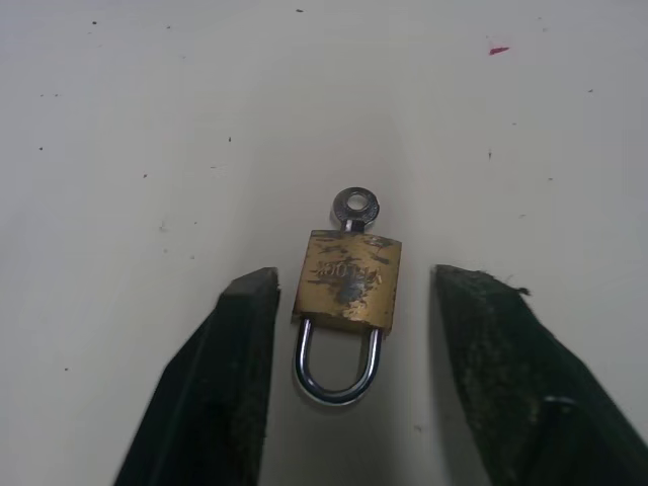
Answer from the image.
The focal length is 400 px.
Judging from the image, the brass padlock is about 5.5 centimeters long.
The physical width of the brass padlock comes out to 2.3 centimeters.
